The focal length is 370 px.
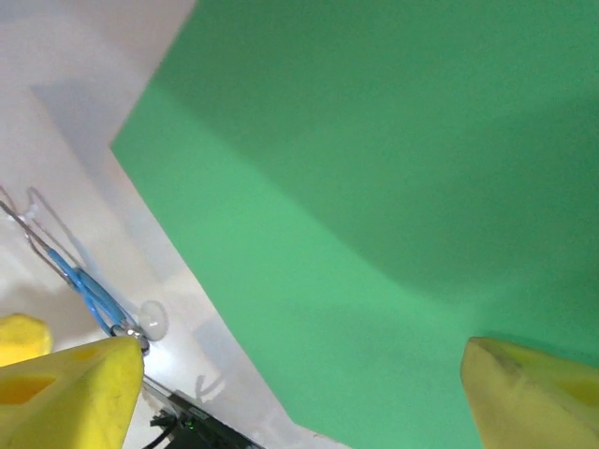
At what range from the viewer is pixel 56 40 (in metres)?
0.171

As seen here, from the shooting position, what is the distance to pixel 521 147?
68 mm

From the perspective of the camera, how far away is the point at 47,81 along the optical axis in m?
0.206

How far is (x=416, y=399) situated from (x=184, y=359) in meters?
0.272

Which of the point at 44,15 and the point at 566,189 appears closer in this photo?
the point at 566,189

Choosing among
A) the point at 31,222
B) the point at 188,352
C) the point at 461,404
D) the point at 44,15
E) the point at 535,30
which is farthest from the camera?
the point at 31,222

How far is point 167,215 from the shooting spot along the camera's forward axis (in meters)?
0.193

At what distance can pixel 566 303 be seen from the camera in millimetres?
77

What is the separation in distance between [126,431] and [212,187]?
0.088 m

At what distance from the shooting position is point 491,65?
64 millimetres

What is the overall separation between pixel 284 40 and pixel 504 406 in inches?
3.79

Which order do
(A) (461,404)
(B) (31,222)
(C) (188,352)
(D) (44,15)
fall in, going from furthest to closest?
(B) (31,222) → (C) (188,352) → (D) (44,15) → (A) (461,404)

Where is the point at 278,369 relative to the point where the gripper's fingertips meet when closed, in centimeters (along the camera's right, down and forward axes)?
(-1.2, 4.6, 10.8)

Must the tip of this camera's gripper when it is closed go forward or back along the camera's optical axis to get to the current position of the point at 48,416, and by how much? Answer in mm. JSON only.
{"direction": "back", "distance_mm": 32}

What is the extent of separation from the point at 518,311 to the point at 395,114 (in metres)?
0.055

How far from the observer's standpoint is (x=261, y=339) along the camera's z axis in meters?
0.196

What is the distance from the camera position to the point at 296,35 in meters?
0.086

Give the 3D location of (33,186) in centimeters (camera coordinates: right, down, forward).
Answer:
(-28.9, -4.2, 39.7)

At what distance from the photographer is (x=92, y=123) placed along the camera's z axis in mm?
195

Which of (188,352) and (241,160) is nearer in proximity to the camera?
(241,160)

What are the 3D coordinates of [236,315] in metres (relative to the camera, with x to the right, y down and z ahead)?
(-0.034, 0.050, 0.202)

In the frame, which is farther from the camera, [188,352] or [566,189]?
[188,352]

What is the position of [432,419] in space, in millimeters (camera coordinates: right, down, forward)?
(49, 71, 132)

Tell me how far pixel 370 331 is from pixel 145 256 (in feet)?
0.602

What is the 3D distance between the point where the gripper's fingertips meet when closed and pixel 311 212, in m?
0.044

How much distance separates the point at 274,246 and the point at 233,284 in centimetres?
5.4

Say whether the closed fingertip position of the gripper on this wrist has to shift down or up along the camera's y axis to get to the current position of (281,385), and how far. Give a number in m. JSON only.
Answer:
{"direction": "down", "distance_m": 0.060}
